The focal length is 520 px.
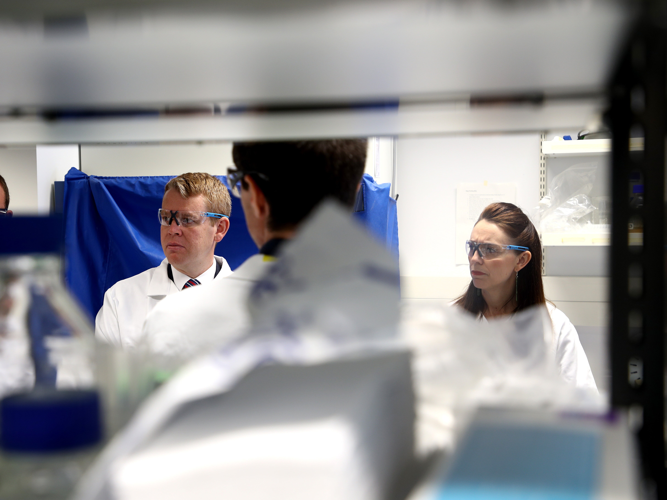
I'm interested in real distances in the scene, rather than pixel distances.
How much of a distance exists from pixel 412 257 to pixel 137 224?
1.58 meters

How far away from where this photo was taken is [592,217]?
2508mm

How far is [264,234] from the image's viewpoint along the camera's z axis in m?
0.66

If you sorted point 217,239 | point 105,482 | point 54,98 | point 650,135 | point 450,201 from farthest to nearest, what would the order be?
point 450,201 → point 217,239 → point 54,98 → point 650,135 → point 105,482

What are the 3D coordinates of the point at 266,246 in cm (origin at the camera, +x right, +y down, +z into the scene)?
(-8, 0, 61)

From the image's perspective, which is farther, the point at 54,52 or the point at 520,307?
the point at 520,307

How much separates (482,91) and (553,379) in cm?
27

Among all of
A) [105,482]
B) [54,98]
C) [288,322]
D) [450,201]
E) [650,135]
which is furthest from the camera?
[450,201]

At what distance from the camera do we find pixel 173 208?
208 cm

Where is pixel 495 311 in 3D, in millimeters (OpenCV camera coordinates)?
(610, 232, 1940)

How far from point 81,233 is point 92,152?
0.45 m

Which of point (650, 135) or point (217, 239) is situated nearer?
point (650, 135)

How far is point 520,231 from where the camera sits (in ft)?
6.31

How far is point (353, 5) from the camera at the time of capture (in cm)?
28

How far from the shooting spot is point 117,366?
0.40 metres

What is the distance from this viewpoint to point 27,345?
0.37 m

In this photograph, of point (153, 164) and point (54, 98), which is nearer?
point (54, 98)

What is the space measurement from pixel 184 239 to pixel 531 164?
197cm

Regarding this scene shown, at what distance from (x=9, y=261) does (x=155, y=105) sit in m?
0.27

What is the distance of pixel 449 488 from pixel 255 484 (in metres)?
0.11

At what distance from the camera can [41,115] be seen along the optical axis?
582 millimetres

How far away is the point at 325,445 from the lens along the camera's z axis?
0.77 ft

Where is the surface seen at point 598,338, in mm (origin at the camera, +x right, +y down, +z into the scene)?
(1391, 465, 2713)
